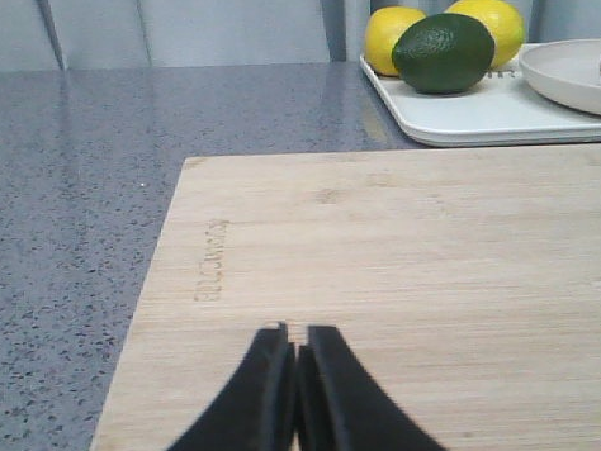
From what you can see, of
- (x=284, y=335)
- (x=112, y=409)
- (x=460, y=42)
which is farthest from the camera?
(x=460, y=42)

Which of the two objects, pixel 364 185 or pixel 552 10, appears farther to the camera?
pixel 552 10

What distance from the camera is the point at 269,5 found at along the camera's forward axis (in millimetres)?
645

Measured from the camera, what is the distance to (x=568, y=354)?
0.681ft

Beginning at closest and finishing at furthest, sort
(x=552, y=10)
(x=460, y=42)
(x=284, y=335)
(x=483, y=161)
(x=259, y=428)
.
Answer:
1. (x=259, y=428)
2. (x=284, y=335)
3. (x=483, y=161)
4. (x=460, y=42)
5. (x=552, y=10)

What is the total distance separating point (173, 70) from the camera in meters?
0.65

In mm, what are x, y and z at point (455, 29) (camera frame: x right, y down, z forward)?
(124, -157, 500)

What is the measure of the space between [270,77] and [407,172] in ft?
1.00

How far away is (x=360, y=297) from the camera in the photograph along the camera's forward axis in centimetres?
24.0

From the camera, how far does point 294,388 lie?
4.40 inches

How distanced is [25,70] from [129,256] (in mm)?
441

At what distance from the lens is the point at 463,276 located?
251mm

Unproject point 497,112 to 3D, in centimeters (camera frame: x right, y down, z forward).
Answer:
(15.4, -8.9, 48.8)

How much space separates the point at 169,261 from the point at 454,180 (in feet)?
0.53

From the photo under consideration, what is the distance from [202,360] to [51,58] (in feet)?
1.77

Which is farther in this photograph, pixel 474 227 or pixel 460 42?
pixel 460 42

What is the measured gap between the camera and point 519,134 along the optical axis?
0.42 meters

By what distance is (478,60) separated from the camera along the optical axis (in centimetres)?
50.6

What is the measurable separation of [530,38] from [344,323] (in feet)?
1.94

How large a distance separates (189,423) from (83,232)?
175 millimetres

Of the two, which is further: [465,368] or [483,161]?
[483,161]

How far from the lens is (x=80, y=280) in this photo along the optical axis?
28.2cm

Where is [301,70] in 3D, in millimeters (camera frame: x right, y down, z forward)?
(1, -160, 638)
